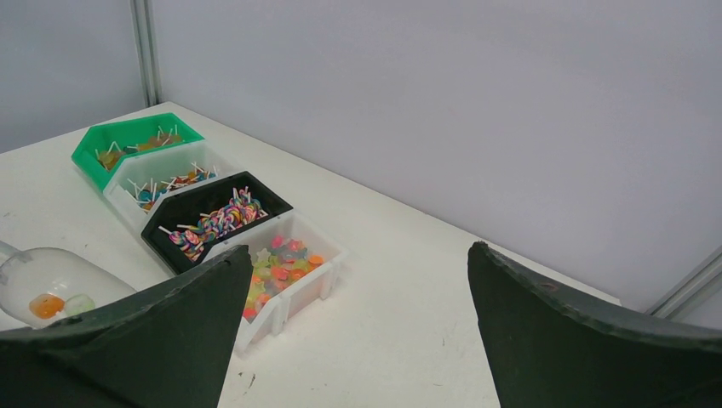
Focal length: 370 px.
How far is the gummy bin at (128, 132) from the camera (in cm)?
62.9
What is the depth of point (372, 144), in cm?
73.5
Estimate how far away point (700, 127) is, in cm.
49.7
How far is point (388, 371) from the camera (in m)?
0.468
